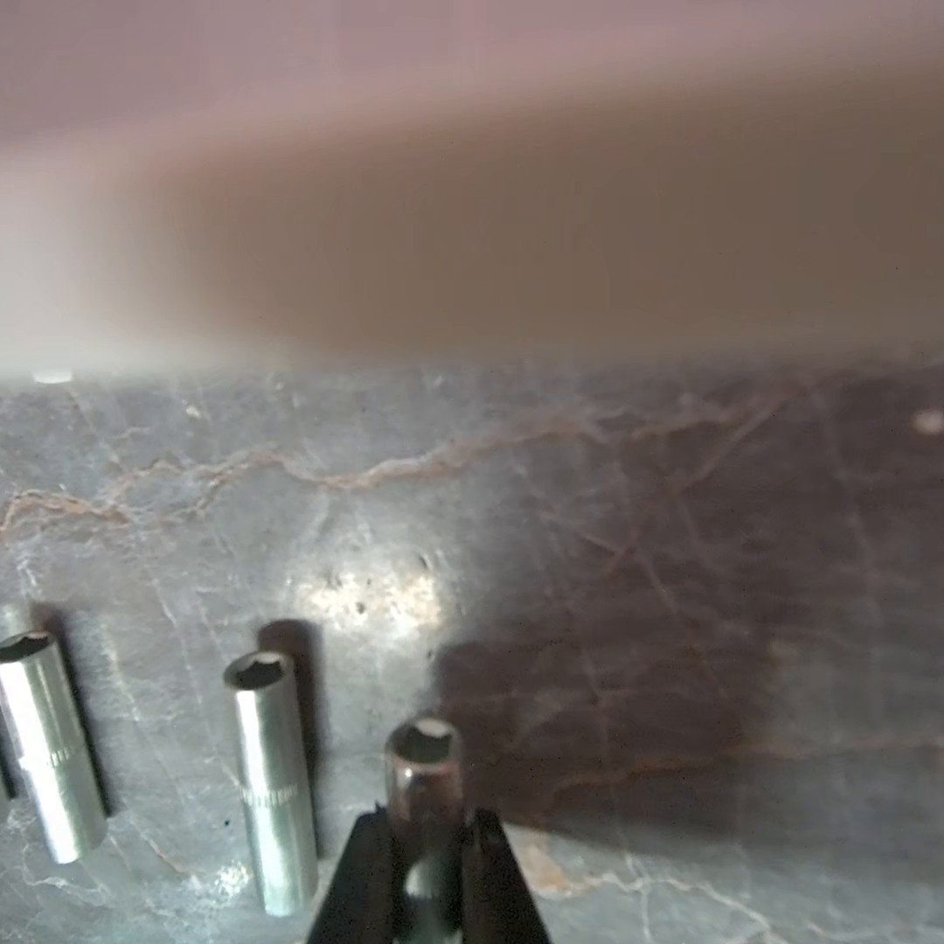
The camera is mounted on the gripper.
teleop here, will the thin long socket at 261,686 fit between the pads at 24mm open? Yes.
What's your best estimate of how long the thin long socket at 261,686 is? Around 50mm.
Find the depth of the thin long socket at 261,686. Around 98mm.
